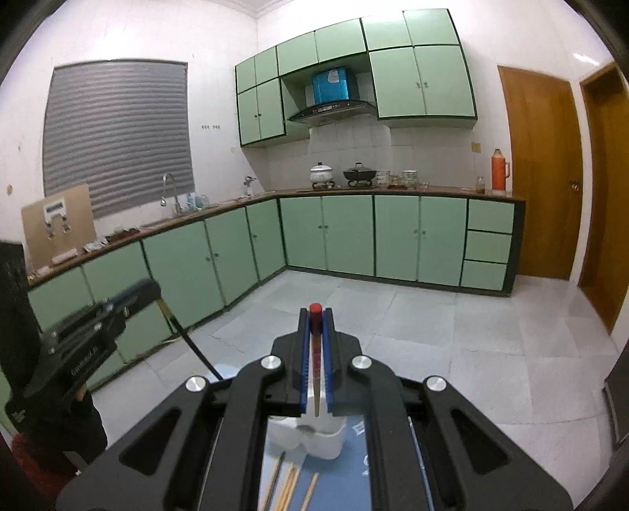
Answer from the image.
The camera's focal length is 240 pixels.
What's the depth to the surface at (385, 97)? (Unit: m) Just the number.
1.513

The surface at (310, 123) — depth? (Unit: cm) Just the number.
220.8

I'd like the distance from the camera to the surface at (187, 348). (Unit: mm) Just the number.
1359

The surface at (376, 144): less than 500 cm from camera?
Yes.

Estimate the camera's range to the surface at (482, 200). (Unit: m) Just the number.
1.351

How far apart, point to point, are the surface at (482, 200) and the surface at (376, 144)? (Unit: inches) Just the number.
46.5

